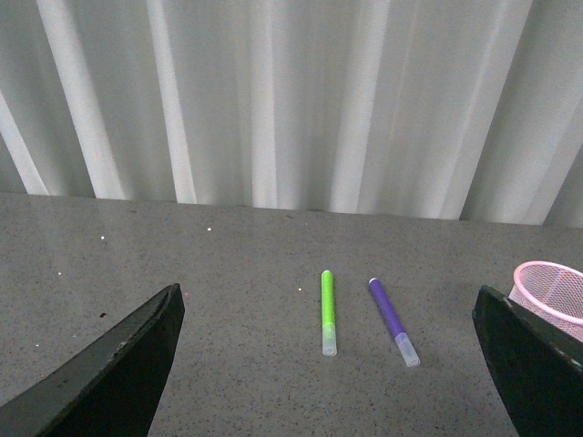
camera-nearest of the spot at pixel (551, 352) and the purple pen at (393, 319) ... The spot at pixel (551, 352).
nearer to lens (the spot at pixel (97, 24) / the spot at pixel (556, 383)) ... The spot at pixel (556, 383).
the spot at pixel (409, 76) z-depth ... 22.2 inches.
